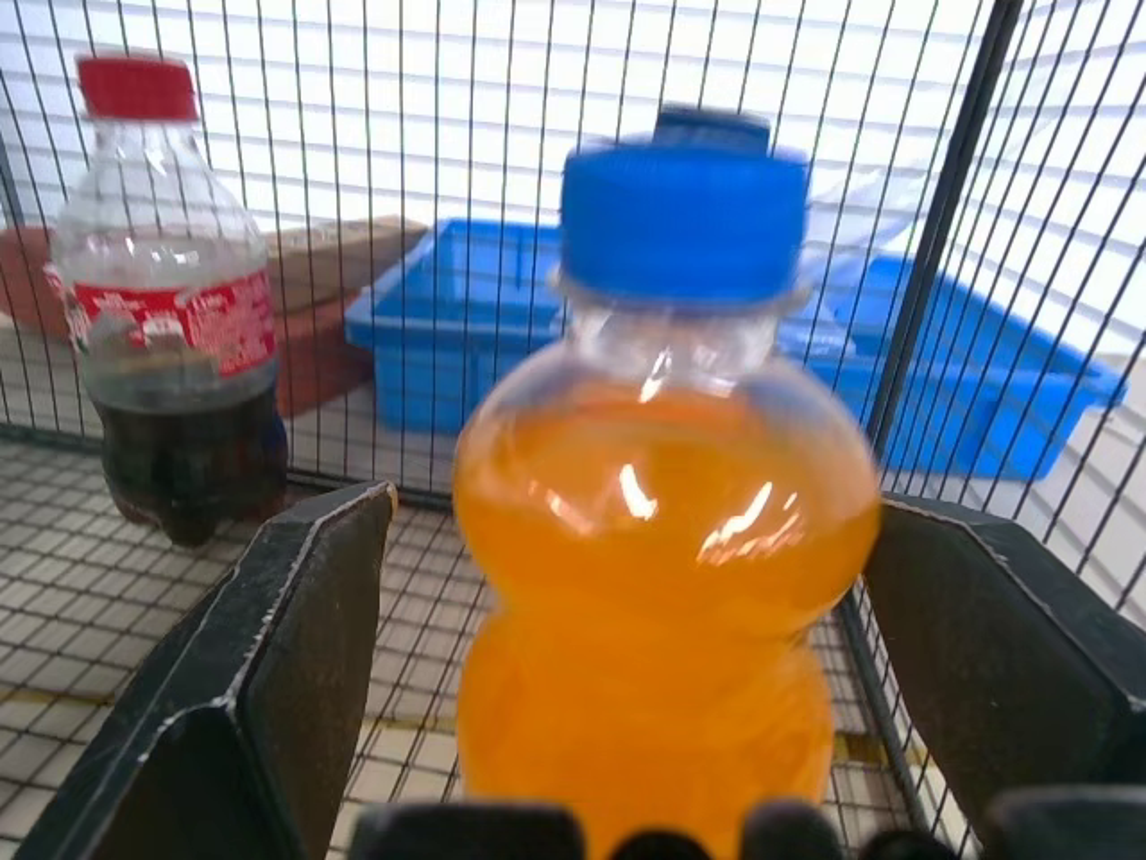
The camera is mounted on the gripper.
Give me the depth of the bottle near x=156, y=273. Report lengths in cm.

Around 22.0 cm.

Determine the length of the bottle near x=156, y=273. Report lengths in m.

I make the bottle near x=156, y=273 about 0.154 m.

